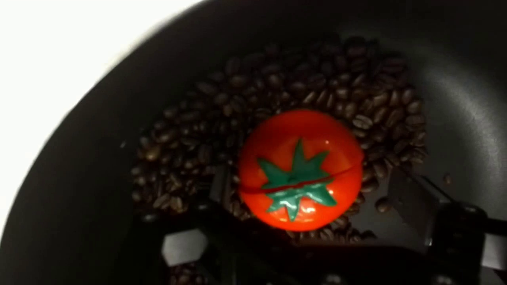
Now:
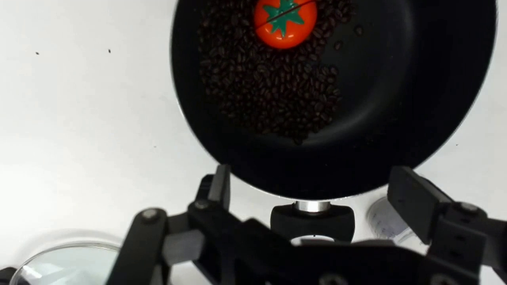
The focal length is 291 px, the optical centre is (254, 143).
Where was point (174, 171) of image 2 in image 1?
out of view
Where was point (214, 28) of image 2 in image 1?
[167, 164]
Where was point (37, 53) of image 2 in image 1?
out of view
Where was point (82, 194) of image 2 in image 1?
out of view
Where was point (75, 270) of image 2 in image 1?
out of view
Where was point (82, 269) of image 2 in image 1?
out of view
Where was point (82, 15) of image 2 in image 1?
out of view
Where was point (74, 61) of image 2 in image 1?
out of view
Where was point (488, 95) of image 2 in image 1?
out of view
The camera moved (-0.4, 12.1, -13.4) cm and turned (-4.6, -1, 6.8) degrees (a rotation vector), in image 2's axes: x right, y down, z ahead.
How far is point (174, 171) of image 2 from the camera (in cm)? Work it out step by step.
Match in image 1: out of view, so can't triangulate
Estimated depth ≈ 38.5 cm
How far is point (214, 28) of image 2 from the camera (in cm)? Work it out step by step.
Match in image 1: (167, 164)
Lens distortion: small
With the camera's turn undone = (167, 164) rotated by (4.6, 1, -6.8) degrees = (175, 150)
Disparity in y = 150 - 28 = 122 px
Pixels from centre = 150 - 143 = 7 px
Depth = (focal length · move down - pixels from centre · move ahead) / disparity = (291 · 12.1 - 7 · (-13.4)) / 122 = (3521.1 - (-93.8)) / 122 = 3614.9 / 122 = 29.6 cm
